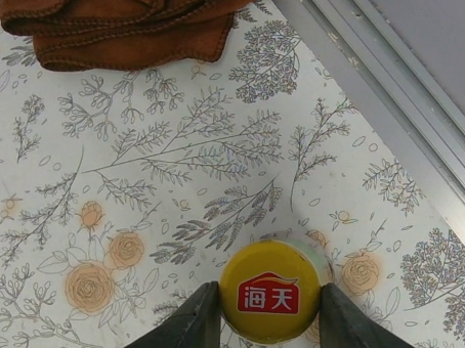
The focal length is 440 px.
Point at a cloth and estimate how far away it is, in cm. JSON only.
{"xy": [119, 28], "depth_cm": 32.1}
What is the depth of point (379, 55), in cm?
33.5
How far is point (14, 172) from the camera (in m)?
0.348
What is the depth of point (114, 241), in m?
0.339
